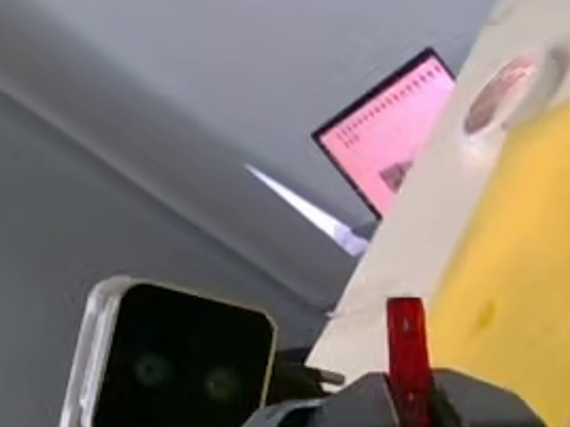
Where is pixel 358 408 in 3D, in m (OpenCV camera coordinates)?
(0.007, 0.019, 0.081)

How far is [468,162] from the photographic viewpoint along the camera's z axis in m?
0.642

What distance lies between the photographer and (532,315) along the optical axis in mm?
404

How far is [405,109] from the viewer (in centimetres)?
108.8

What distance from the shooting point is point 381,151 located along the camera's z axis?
1174 mm

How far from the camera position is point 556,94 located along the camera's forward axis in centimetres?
58.4

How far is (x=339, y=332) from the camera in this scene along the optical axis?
656 mm

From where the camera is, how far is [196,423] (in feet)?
0.645

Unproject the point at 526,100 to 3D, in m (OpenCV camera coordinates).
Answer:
(0.174, -0.080, 0.603)

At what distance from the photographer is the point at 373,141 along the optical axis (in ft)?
3.839

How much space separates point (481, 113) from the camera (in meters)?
0.671

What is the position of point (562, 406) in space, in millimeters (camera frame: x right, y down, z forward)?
(116, 80, 335)
